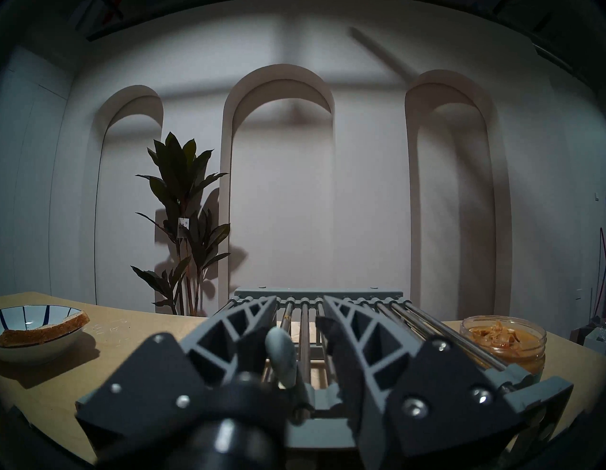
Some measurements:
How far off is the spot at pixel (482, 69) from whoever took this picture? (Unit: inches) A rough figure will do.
59 inches.
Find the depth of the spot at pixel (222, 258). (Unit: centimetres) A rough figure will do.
161 centimetres.
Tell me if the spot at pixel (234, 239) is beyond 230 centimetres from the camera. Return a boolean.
False
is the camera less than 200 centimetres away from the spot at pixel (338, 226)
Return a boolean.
True
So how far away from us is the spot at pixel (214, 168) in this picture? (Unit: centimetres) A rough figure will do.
156 centimetres.
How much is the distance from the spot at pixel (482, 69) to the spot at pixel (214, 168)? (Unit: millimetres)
2242 millimetres.
